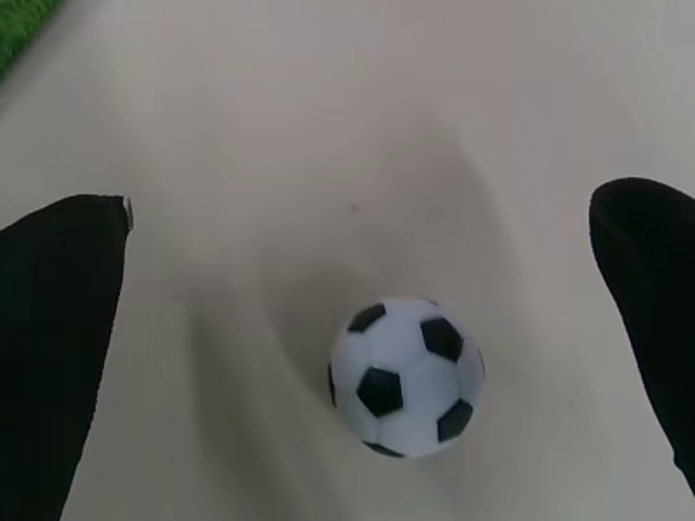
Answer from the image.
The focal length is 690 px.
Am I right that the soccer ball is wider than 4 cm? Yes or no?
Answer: no
